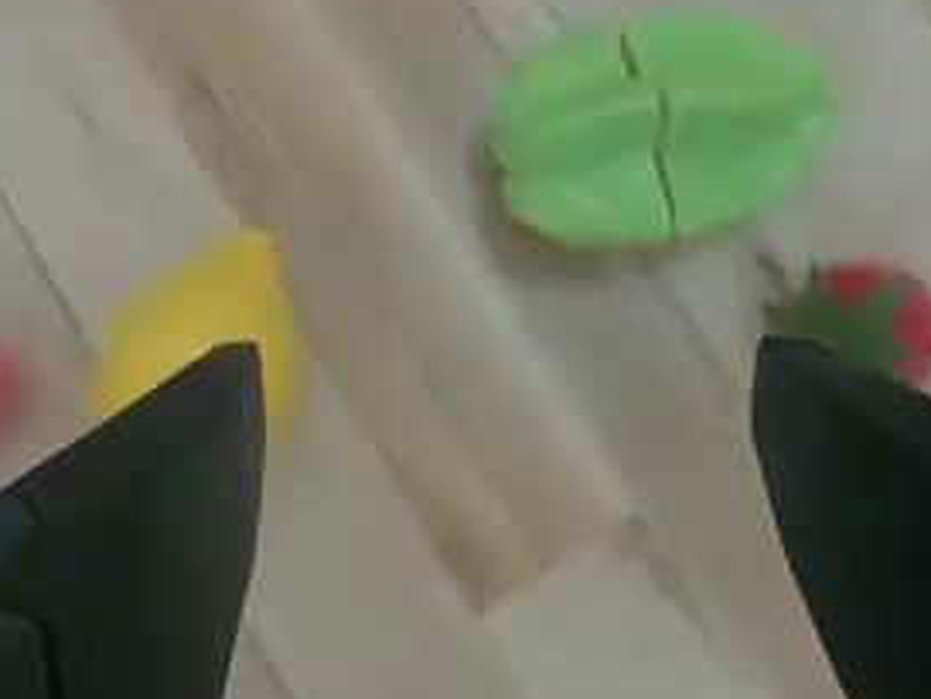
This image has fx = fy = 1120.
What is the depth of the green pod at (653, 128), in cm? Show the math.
Actual span ~ 7.6 cm
Edges: (498, 161), (828, 92)
Span in pixels = sqrt((828 - 498)**2 + (161 - 92)**2) = 337 px
Depth = focal length * actual span / span in pixels = 1120 * 7.6 / 337 = 25.3 cm
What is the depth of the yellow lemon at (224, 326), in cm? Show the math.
Actual span ~ 3.8 cm
Edges: (113, 318), (293, 332)
Span in pixels = sqrt((293 - 113)**2 + (332 - 318)**2) = 181 px
Depth = focal length * actual span / span in pixels = 1120 * 3.8 / 181 = 23.5 cm
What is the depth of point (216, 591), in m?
0.087
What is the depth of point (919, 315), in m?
0.234
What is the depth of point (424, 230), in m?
0.266
